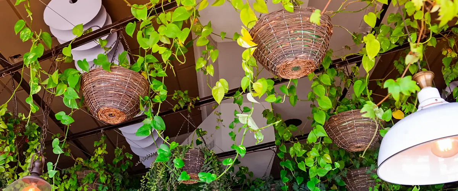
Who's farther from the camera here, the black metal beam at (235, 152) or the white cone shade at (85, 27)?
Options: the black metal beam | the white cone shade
the black metal beam
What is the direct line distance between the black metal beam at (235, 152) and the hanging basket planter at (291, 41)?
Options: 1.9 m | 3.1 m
1.9 m
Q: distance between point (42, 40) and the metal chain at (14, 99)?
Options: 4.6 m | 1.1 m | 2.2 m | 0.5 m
1.1 m
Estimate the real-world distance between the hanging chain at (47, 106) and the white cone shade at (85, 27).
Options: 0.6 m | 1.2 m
0.6 m
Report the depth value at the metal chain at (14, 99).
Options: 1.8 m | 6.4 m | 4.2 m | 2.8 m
2.8 m
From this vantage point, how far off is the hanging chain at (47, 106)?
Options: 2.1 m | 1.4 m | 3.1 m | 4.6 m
2.1 m
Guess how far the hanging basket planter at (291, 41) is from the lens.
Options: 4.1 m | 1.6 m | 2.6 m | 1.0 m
1.6 m
